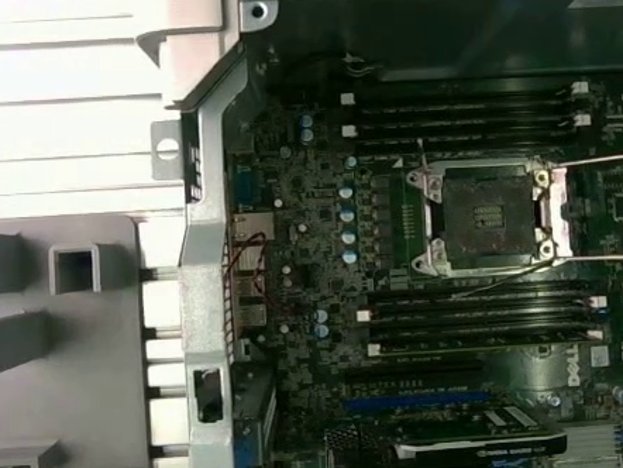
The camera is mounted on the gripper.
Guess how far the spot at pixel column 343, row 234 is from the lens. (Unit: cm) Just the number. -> 35.2
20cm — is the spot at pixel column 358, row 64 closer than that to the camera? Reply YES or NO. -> NO
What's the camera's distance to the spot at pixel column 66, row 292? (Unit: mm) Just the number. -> 348
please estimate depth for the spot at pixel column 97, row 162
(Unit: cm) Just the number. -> 38.3
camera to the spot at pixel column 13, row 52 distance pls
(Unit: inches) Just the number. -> 15.2
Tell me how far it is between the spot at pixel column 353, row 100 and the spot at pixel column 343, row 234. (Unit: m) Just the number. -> 0.083
